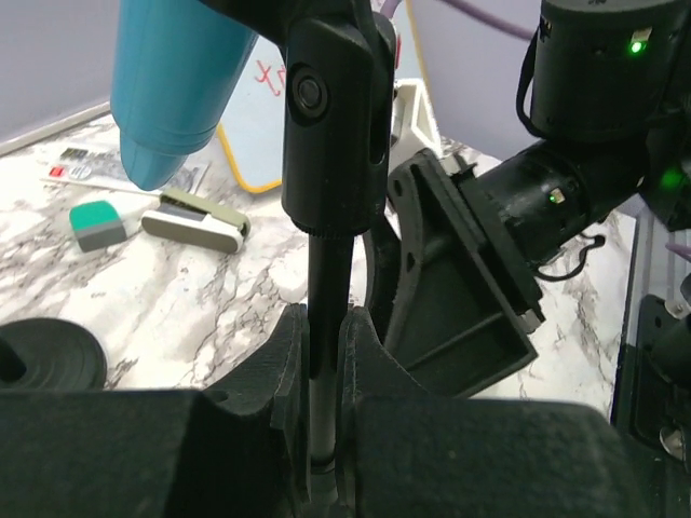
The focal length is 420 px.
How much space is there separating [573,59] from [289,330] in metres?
0.166

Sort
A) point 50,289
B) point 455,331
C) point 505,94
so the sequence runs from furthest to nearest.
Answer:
1. point 505,94
2. point 50,289
3. point 455,331

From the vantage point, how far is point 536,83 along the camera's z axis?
0.204 meters

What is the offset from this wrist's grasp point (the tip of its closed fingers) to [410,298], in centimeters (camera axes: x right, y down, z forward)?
(3.3, -0.4, 3.0)

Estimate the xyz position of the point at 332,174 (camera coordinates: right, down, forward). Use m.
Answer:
(-0.003, -0.018, 0.086)

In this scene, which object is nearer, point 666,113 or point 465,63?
point 666,113

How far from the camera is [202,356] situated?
0.363m

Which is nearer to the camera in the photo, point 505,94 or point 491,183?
point 491,183

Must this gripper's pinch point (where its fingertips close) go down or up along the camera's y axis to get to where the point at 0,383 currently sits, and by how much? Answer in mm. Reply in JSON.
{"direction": "down", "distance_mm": 67}

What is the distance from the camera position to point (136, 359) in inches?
13.85

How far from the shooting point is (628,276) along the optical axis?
525mm

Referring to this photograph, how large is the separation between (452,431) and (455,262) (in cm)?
15.3

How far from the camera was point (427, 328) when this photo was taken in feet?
0.590

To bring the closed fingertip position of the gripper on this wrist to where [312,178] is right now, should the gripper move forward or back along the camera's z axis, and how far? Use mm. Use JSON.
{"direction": "back", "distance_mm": 62}

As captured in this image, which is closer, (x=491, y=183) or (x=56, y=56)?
(x=491, y=183)

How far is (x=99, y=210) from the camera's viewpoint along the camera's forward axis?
43.1cm

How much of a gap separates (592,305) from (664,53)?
0.368 m

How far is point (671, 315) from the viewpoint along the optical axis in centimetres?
47.5

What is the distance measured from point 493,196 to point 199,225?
314 millimetres

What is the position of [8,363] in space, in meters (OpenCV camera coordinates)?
(-0.239, 0.069, 0.294)

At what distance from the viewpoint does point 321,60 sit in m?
0.075

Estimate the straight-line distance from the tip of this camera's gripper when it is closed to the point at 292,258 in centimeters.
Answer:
31.3

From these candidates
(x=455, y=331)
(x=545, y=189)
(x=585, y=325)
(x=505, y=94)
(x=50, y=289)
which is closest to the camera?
(x=455, y=331)

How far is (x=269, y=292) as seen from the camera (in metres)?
0.421

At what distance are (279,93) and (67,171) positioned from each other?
263 mm

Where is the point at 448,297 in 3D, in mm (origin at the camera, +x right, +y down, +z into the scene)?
(42, 14, 180)
